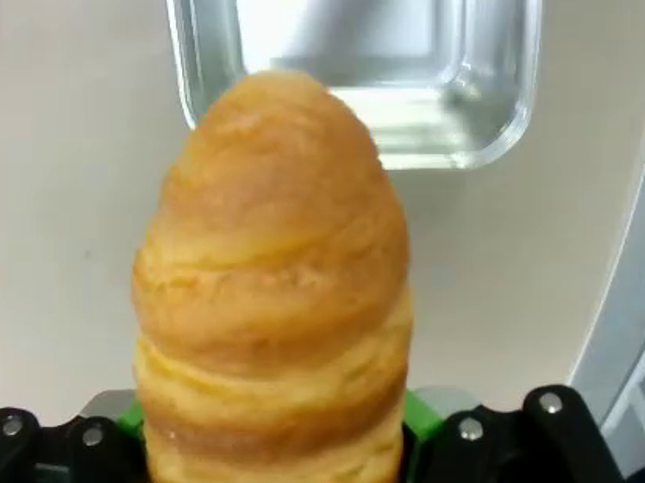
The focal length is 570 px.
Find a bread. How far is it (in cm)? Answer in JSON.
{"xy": [273, 299], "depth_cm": 8.7}
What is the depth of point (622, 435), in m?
1.43
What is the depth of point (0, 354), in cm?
32.8
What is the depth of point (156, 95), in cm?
23.7
